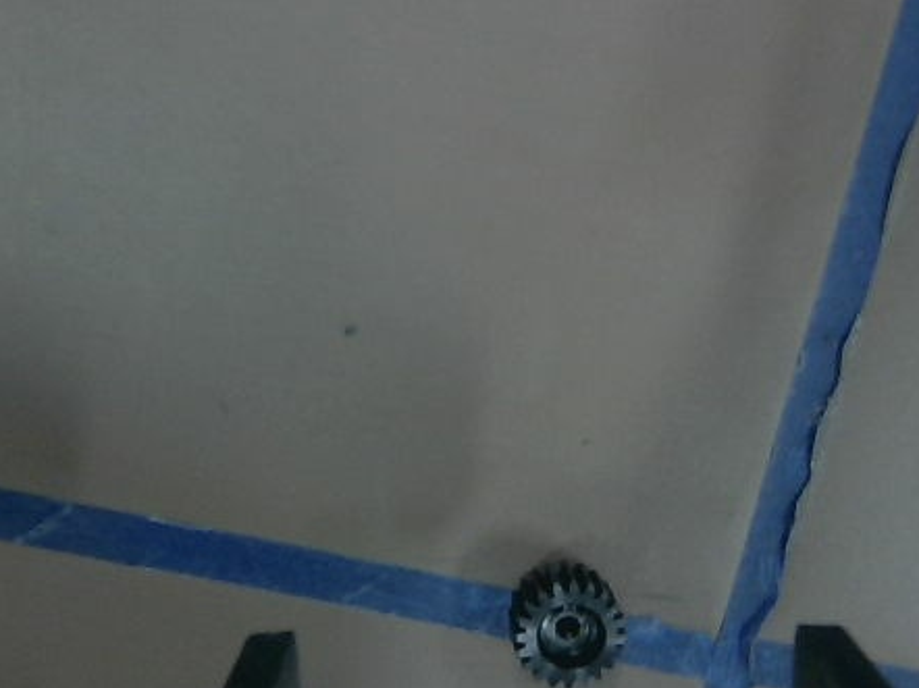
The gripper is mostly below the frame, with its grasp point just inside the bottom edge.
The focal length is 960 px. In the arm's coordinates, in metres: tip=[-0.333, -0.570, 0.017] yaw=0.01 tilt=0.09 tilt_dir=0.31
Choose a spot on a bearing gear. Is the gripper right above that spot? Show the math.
Bearing gear: pixel (568, 624)
Going straight down, the gripper lands at: (518, 595)
Offset right in the picture ≈ 0.010 m
Offset up in the picture ≈ -0.006 m
Picture right, in the arm's axes = (cos(yaw), sin(yaw)) = (cos(0.01), sin(0.01)) = (1.000, 0.010)
Picture up, in the arm's axes = (-sin(yaw), cos(yaw)) = (-0.010, 1.000)
Move = offset right × picture right + offset up × picture up = 0.010 × (1.000, 0.010) + (-0.006) × (-0.010, 1.000) = (0.010, -0.006) m
Target = tip + move = (-0.333, -0.570) + (0.010, -0.006) = (-0.323, -0.576) m
Length of the move = √(0.010² + (-0.006)²) = 0.012 m
Lined up (within 0.02 m)? 0.012 < 0.02, so yes
